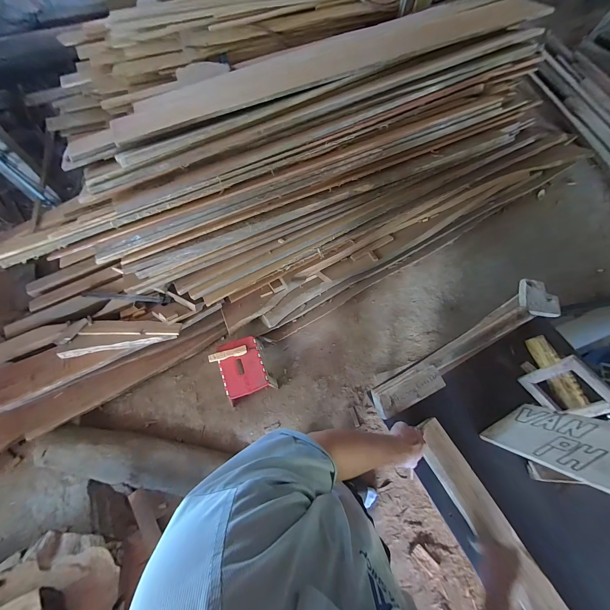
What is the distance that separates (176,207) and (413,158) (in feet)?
3.898

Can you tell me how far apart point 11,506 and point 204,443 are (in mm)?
821

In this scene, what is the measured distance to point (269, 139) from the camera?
3.860 feet

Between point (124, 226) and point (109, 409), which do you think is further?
point (109, 409)

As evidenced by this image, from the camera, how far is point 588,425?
0.601 metres

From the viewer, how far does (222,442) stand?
1346 millimetres

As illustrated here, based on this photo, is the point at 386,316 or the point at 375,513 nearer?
the point at 375,513

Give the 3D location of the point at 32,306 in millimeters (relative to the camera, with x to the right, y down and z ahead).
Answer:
(-1435, 7, 1432)

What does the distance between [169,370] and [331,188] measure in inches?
50.48

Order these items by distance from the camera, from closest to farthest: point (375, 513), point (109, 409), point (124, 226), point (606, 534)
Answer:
point (606, 534) < point (124, 226) < point (375, 513) < point (109, 409)

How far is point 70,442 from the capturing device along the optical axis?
1263 mm

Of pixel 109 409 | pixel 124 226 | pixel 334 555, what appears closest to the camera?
pixel 334 555

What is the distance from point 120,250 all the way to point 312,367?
1073 mm

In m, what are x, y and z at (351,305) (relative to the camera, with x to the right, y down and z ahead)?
(0.280, 0.006, 1.637)

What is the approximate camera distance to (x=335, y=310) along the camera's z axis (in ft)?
5.253

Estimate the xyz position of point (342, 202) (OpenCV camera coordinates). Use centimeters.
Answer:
(18.7, -51.6, 137.3)

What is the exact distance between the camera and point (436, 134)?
4.504ft

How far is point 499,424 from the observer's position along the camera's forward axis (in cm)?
75.3

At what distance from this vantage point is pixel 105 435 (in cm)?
129.3

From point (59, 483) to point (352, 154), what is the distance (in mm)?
2028

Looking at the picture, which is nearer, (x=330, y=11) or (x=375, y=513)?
(x=375, y=513)

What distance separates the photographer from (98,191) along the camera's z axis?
1016 millimetres

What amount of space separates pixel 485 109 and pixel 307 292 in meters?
1.265
